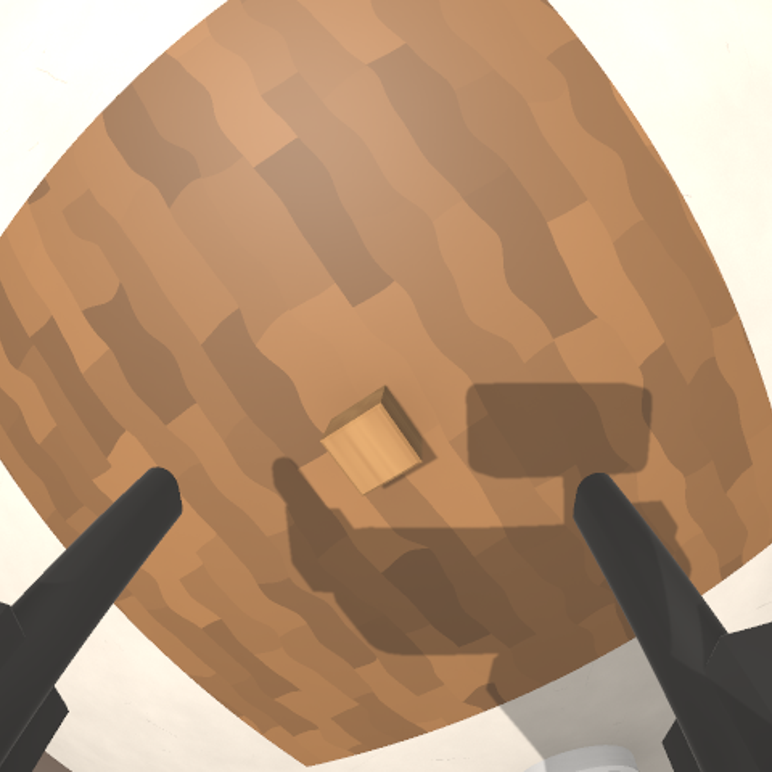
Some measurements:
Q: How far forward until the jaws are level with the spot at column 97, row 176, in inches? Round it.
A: roughly 3in
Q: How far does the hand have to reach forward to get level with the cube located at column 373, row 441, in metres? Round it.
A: roughly 0.04m
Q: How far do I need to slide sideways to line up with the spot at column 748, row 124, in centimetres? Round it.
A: 15cm to the right
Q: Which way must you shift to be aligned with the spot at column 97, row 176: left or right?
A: left
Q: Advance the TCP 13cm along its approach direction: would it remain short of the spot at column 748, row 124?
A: no
